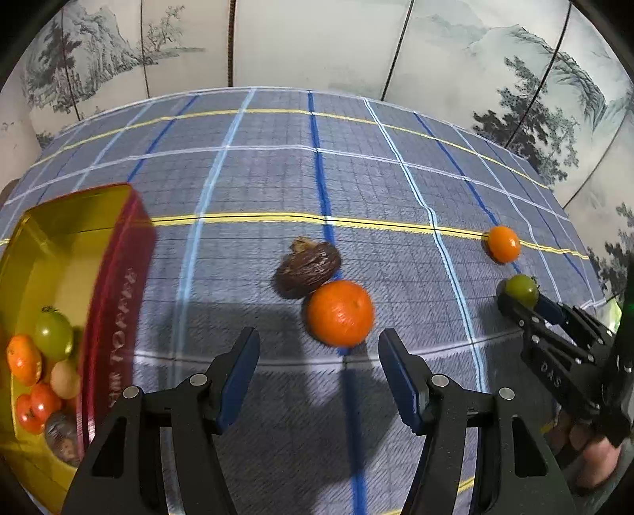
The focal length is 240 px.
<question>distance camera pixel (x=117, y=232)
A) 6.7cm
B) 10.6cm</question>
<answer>B)</answer>
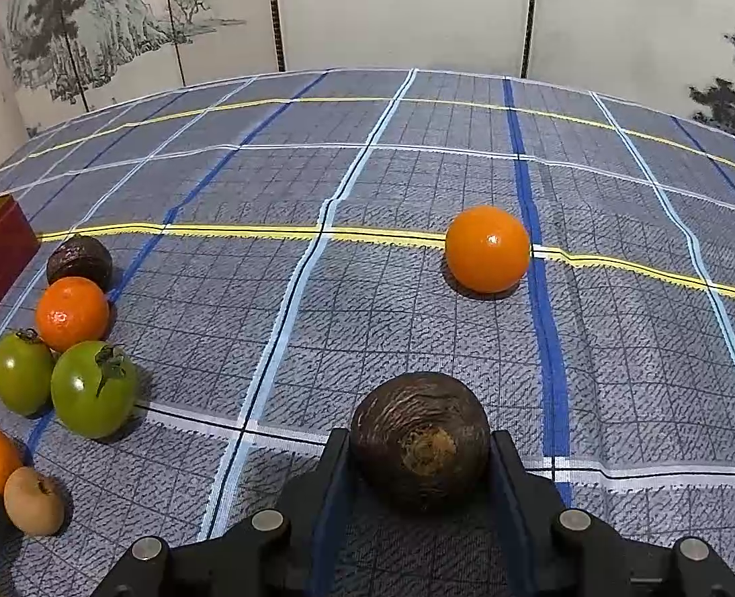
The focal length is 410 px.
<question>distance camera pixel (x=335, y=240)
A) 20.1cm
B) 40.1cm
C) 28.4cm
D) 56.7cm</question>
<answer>A)</answer>
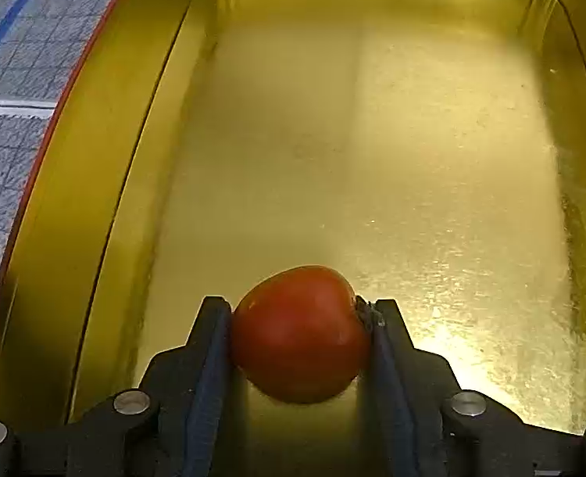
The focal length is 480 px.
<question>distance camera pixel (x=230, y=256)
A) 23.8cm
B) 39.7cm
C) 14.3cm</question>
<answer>C)</answer>
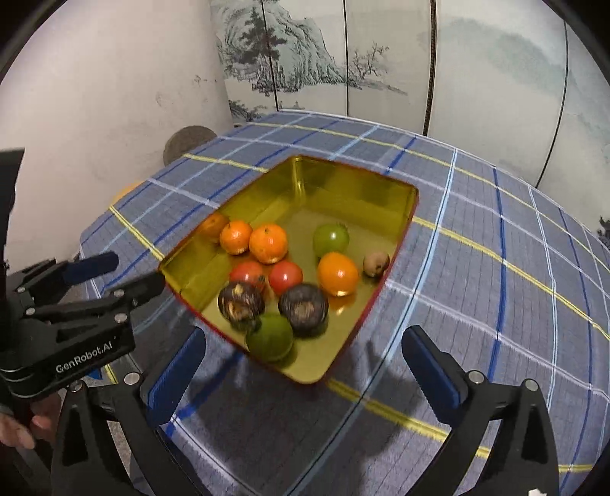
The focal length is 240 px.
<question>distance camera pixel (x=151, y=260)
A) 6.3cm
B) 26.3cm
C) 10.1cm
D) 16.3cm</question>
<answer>B)</answer>
